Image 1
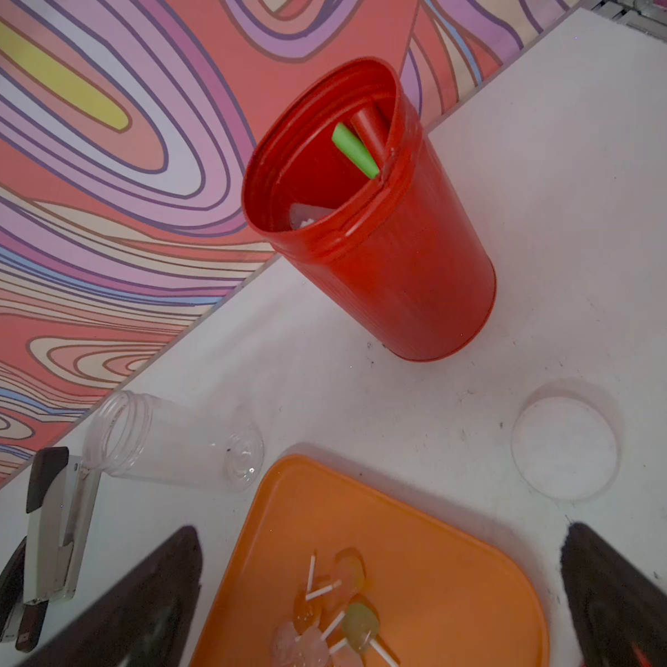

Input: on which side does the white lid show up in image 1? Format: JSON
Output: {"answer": "right"}
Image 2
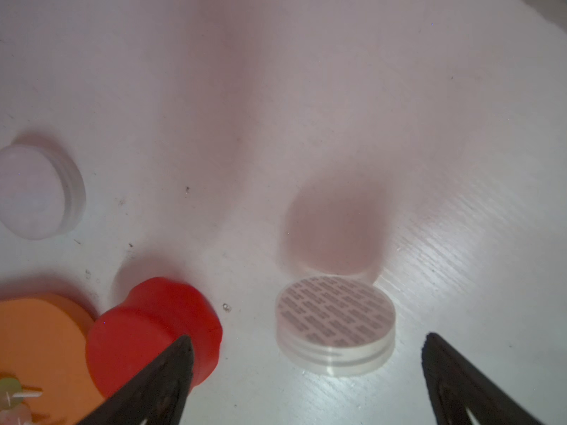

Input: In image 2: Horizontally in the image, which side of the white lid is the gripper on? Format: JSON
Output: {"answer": "right"}
